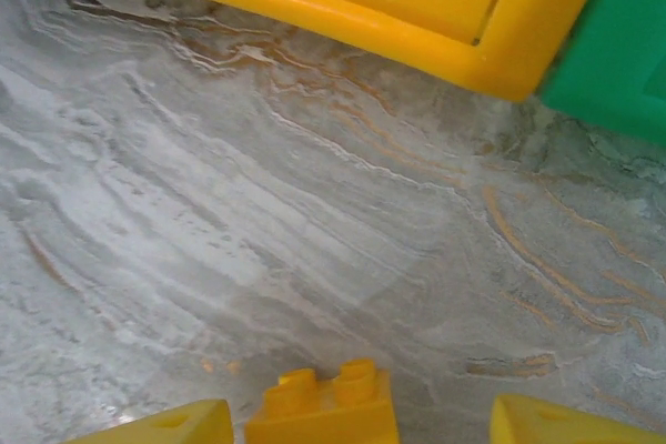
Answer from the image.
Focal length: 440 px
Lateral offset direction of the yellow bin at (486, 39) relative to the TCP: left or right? right
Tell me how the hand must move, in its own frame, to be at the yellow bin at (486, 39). 2.5 cm right, 7.4 cm up and 2.7 cm forward
